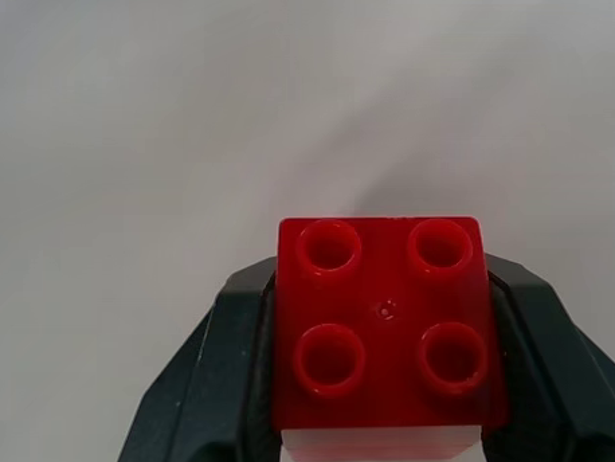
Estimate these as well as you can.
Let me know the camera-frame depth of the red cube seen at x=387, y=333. 73 mm
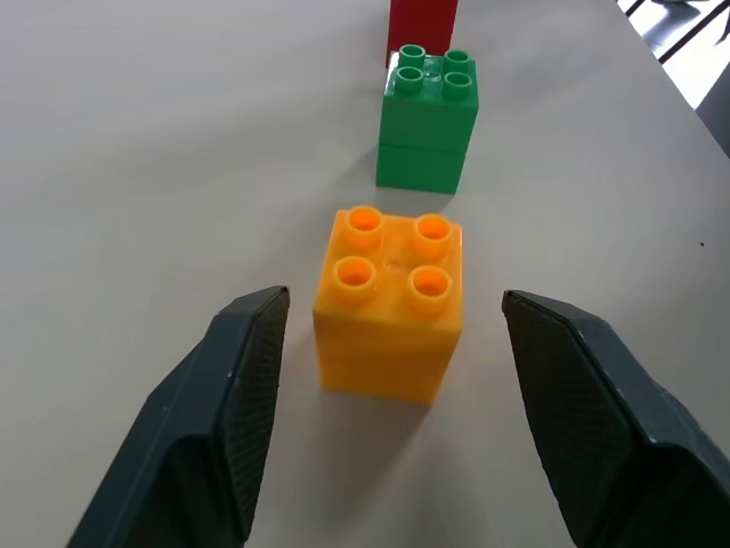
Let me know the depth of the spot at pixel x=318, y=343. 103 mm
